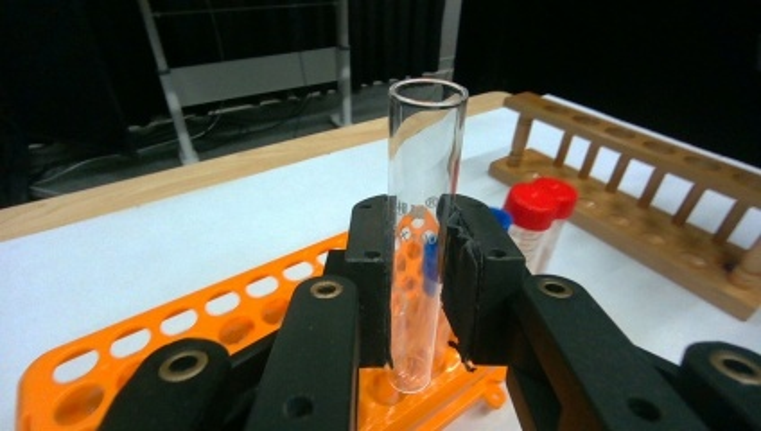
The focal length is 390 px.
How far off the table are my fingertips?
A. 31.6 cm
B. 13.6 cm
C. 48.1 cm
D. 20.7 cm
B.
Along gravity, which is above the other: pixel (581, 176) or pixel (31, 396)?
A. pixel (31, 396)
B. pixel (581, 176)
A.
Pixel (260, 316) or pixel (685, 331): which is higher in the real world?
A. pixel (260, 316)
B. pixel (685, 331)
A.
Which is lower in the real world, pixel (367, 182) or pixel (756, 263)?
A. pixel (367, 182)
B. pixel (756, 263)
A.
